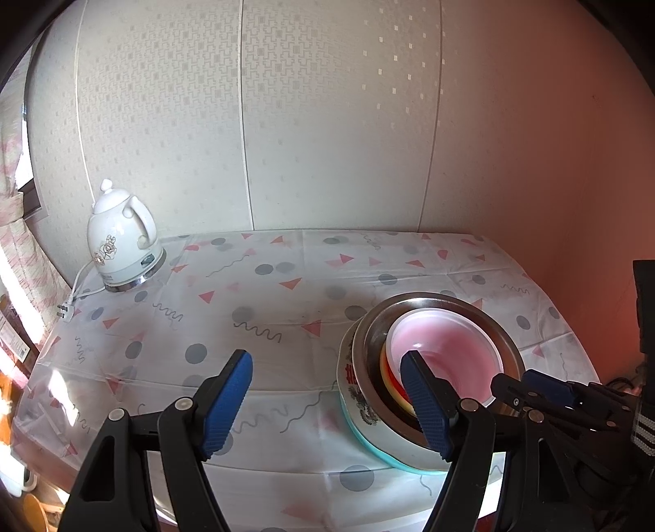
How much farther into the scene does the white electric kettle at (121,246) lie than the pink bowl at (450,348)? Measure in cm. A rough figure will do. Reply in plain English.
Answer:
The distance from the camera to the white electric kettle at (121,246) minus the distance to the pink bowl at (450,348) comes out to 8 cm.
Camera distance of the patterned tablecloth at (266,295)? Measure in cm. A rough figure will do. Reply in plain English.
Answer:
From the lens, the patterned tablecloth at (266,295) is about 36 cm away.
Does point (386,93) appear deeper in the image than point (469,325)? Yes or no?
Answer:
yes
